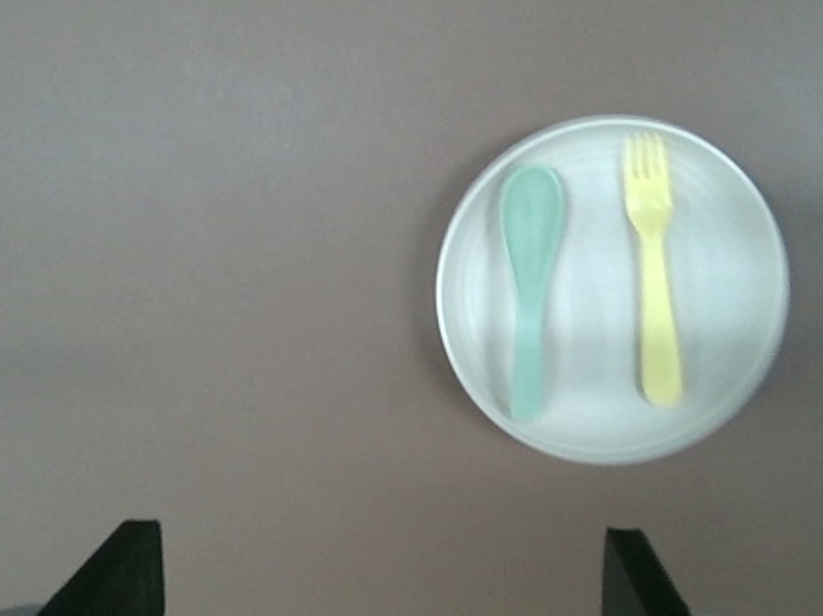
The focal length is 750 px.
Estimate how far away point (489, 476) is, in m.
0.468
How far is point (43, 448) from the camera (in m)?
0.473
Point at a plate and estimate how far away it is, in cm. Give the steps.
Location: (723, 240)
Edge pixels: (437, 289), (787, 289)
Size in pixels = 787 − 437 = 350 px
Physical size ≈ 20.6 cm
Distance = focal length × physical size / size in pixels = 750 × 20.6 / 350 = 44.1 cm
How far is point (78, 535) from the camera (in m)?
0.481
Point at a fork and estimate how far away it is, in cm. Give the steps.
Location: (646, 163)
Edge pixels: (645, 133), (658, 404)
Size in pixels = √((658 − 645)² + (404 − 133)²) = 271 px
Physical size ≈ 16.1 cm
Distance = focal length × physical size / size in pixels = 750 × 16.1 / 271 = 44.6 cm
